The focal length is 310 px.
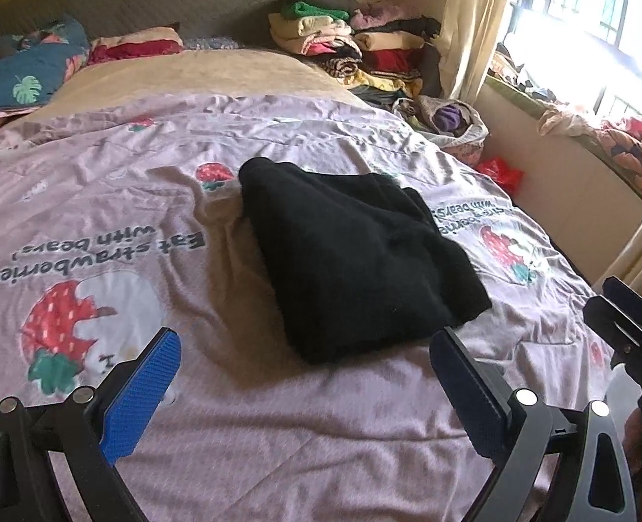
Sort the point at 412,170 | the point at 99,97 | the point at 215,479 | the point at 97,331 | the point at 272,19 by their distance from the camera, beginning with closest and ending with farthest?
1. the point at 215,479
2. the point at 97,331
3. the point at 412,170
4. the point at 99,97
5. the point at 272,19

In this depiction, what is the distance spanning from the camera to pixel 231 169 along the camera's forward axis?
428 millimetres

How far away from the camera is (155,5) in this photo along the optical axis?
1.128 meters

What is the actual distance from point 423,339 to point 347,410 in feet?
0.325

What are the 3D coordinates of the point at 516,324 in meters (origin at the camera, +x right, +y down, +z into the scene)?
(0.222, 0.073, 0.292)

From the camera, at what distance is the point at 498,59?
1426mm

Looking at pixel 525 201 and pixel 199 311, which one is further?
pixel 525 201

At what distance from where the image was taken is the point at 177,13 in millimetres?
1225

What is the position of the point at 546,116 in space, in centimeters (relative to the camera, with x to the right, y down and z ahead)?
(122.8, -74.8, 118.2)

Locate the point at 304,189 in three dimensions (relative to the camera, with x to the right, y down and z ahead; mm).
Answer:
(-17, -75, 319)

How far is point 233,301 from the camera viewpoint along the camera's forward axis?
263mm

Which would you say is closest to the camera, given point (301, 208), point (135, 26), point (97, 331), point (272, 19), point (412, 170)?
point (97, 331)

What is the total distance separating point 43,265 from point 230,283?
8.40 inches

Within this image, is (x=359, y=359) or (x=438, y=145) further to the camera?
(x=438, y=145)

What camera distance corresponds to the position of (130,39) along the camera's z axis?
106.7cm

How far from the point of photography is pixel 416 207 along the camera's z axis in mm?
345

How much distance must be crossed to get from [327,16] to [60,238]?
1685 mm

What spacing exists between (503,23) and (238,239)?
1972mm

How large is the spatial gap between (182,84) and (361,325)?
3.005 feet

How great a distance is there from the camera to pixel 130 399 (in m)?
0.068

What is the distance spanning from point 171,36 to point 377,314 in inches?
71.06

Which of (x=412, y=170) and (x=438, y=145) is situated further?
(x=438, y=145)

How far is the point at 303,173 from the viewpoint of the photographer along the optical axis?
0.350 meters
